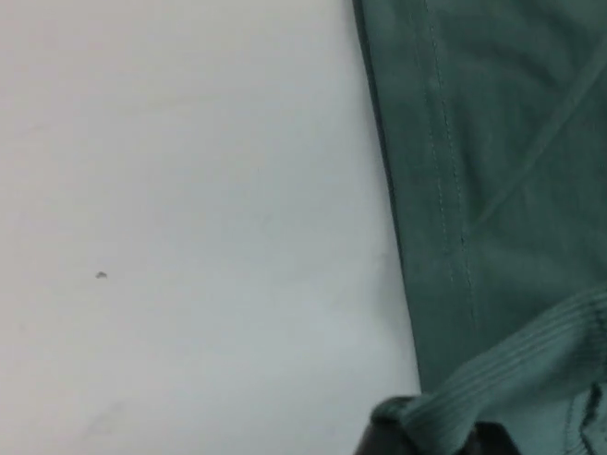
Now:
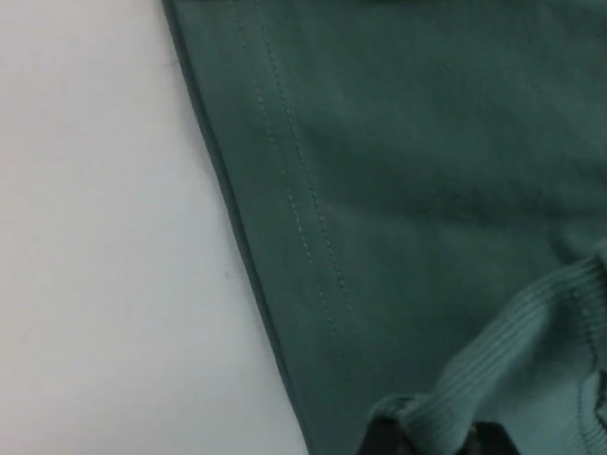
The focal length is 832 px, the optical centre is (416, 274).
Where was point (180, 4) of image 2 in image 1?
out of view
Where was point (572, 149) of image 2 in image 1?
out of view
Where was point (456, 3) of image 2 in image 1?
out of view
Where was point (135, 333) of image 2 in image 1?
out of view
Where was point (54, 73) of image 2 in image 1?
out of view
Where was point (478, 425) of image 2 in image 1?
on the gripper
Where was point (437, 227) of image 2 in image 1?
out of view
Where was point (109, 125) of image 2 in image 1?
out of view
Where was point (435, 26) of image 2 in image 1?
out of view
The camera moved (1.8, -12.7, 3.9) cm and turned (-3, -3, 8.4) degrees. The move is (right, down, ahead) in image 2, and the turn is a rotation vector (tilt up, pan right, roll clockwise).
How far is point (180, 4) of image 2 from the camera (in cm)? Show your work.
Match in image 1: out of view, so can't triangulate
Depth ≈ 23.0 cm
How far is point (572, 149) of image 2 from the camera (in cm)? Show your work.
Match in image 1: out of view, so can't triangulate
Depth ≈ 22.6 cm
